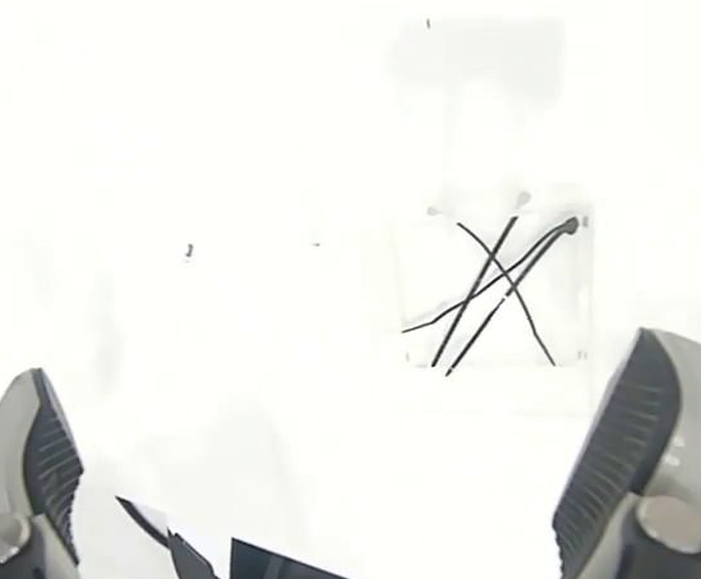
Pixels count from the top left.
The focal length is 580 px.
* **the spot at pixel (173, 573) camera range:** 149.8 centimeters
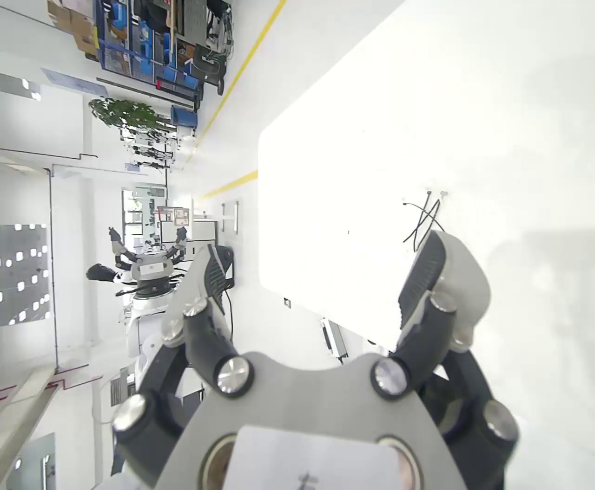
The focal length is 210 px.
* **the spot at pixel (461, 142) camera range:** 28.3 centimeters
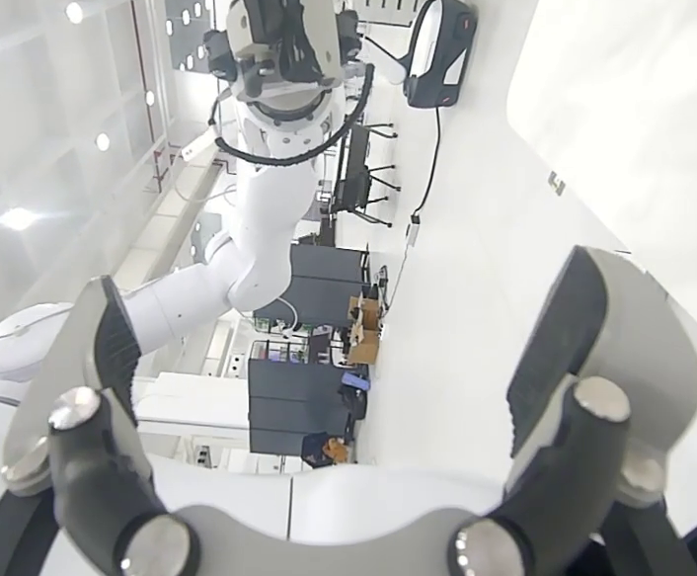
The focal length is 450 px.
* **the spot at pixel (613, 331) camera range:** 8.3 centimeters
